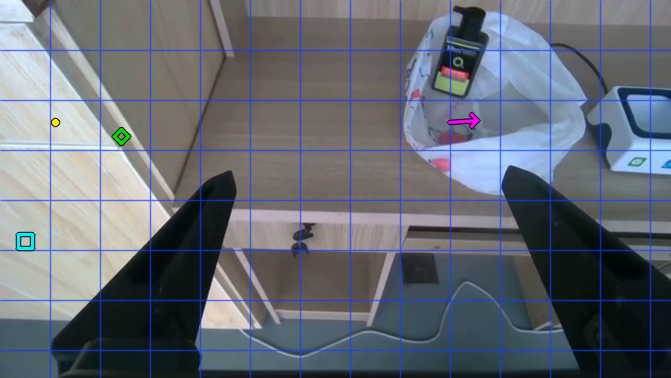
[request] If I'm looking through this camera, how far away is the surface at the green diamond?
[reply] 36.1 cm
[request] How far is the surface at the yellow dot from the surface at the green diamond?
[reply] 5.4 cm
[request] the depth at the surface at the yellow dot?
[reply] 32.9 cm
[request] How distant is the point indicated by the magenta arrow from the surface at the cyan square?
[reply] 72.5 cm
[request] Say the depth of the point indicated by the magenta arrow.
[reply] 52.7 cm
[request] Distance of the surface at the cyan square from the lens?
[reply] 54.1 cm
